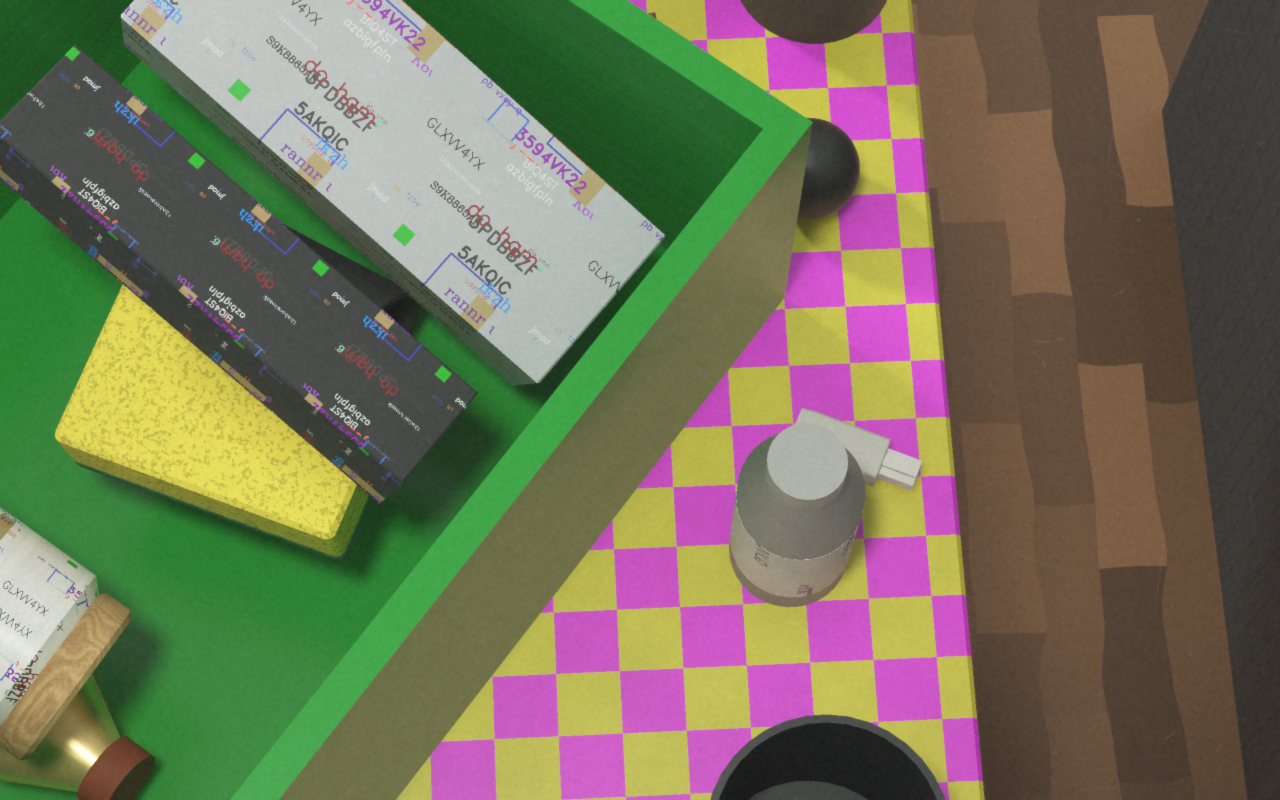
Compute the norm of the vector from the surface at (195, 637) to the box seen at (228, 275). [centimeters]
19.0

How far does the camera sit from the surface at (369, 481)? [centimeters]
101.9

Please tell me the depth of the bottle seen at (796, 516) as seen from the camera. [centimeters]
104.5

